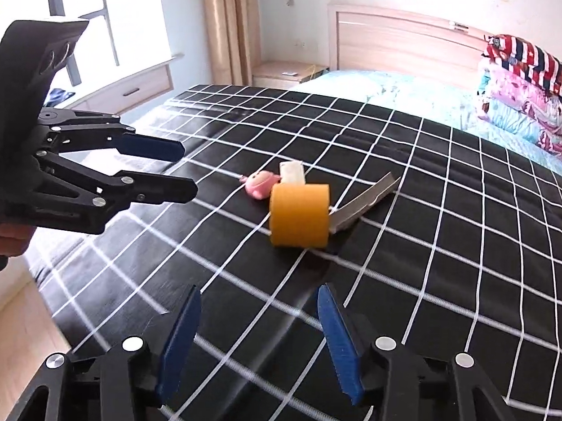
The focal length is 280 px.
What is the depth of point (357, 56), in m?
1.57
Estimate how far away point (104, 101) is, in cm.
118.5
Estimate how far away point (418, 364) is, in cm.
6.8
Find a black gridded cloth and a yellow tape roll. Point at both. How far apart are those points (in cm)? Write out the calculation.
Black gridded cloth: at (488, 257), depth ≈ 17.8 cm
Yellow tape roll: at (298, 208), depth ≈ 18.6 cm
Difference across the image ≈ 17.4 cm
Depth difference = 18.6 - 17.8 = 0.8 cm
Distance = sqrt(difference across the image^2 + depth difference^2) = sqrt(17.4^2 + 0.8^2) = 17.4 cm
